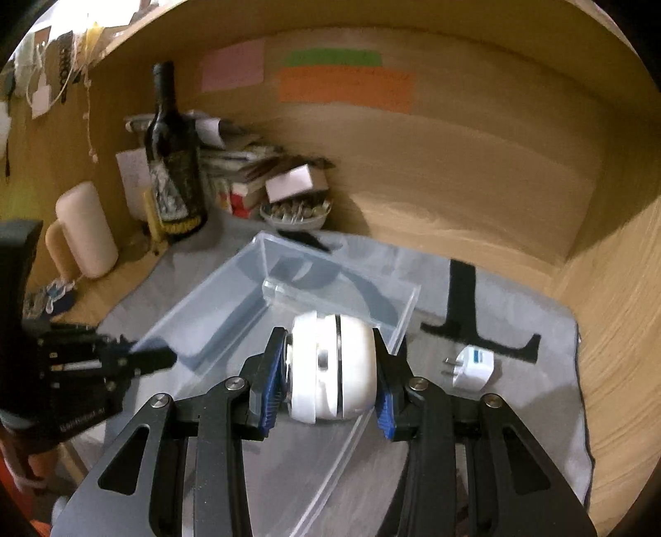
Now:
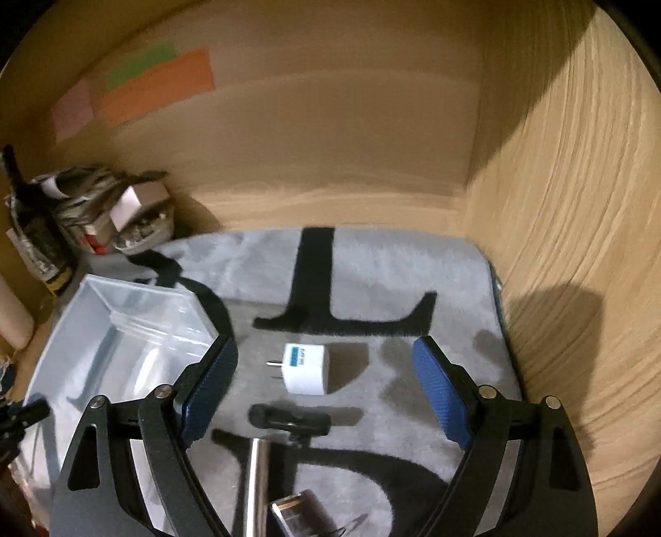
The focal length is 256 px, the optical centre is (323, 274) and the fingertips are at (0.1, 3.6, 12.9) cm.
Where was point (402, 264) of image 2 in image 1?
[522, 309]
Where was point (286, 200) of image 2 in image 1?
[437, 231]
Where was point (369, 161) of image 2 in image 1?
[508, 220]
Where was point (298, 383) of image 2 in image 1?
[467, 378]
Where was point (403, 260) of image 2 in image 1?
[522, 306]
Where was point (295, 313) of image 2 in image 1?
[452, 326]
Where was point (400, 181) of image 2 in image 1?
[522, 242]
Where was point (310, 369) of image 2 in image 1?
[486, 367]
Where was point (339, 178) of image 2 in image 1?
[482, 226]
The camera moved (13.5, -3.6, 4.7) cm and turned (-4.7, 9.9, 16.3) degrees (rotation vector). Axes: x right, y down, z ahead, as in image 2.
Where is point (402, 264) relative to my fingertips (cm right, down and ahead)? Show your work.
Match in image 1: (522, 309)
Lens distortion: too large to triangulate
Estimated depth ≈ 26.1 cm
Right of the camera ≈ 8.4 cm
Down from the camera ≈ -1.0 cm
From the fingertips = (right, down, depth) − fingertips = (8.4, -1.0, 26.1) − (0.1, 3.6, 12.9) = (8.3, -4.6, 13.2) cm
If I closed now, would that point be between the fingertips? no
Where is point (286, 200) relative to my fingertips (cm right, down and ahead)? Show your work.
Match in image 1: (437, 231)
Lens distortion: too large to triangulate
Estimated depth ≈ 34.0 cm
Right of the camera ≈ -5.0 cm
Down from the camera ≈ -10.1 cm
From the fingertips = (right, down, depth) − fingertips = (-5.0, -10.1, 34.0) − (0.1, 3.6, 12.9) = (-5.1, -13.7, 21.1) cm
If I closed now, would that point be between the fingertips? no
